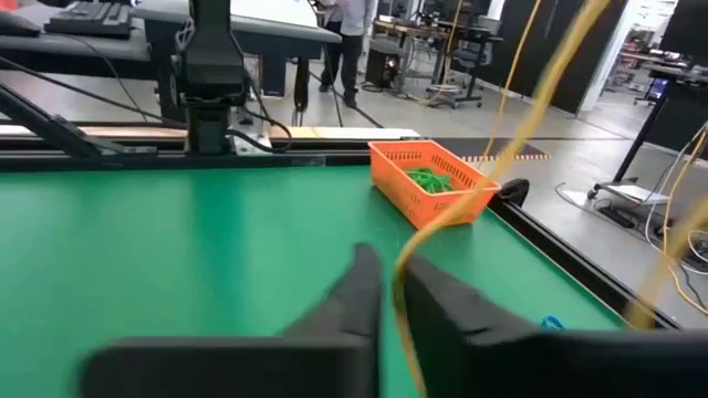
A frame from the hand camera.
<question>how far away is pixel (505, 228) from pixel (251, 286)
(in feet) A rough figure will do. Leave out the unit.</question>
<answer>1</answer>
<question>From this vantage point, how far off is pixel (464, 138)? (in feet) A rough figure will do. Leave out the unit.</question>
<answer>11</answer>
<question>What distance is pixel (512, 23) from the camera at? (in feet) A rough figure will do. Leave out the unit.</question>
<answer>14</answer>
